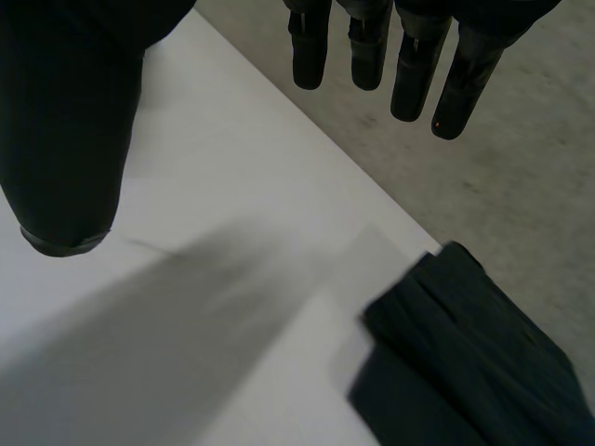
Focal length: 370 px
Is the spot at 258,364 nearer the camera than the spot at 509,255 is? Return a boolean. true
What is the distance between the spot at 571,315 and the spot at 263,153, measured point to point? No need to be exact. about 59 cm
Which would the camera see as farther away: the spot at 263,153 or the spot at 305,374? the spot at 263,153
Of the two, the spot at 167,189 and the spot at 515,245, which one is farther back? the spot at 515,245
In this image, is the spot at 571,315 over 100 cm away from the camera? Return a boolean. false
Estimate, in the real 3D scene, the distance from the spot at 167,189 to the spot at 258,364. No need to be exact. about 15 cm
